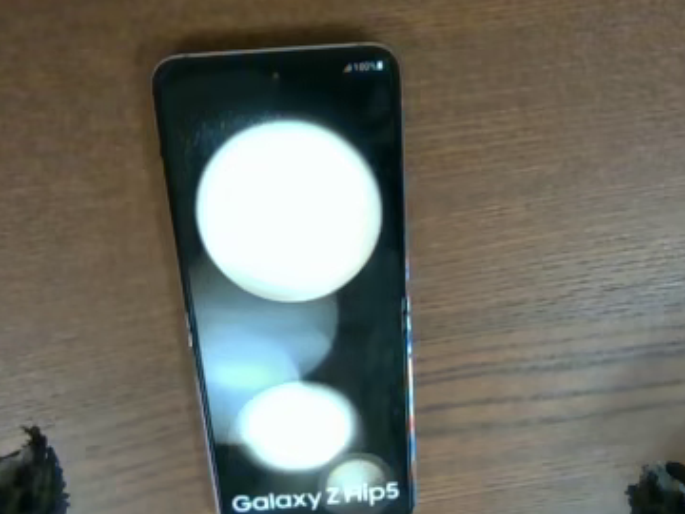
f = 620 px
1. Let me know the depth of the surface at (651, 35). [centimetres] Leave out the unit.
19.0
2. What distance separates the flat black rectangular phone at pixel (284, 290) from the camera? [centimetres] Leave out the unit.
20.0
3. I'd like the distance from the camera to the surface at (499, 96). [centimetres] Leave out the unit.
19.3
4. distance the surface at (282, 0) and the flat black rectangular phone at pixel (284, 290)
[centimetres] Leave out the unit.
8.7
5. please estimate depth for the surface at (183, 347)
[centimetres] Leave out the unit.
21.3
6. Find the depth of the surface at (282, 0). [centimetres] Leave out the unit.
18.3
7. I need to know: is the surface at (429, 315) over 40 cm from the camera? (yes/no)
no
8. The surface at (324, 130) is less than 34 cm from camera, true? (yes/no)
yes
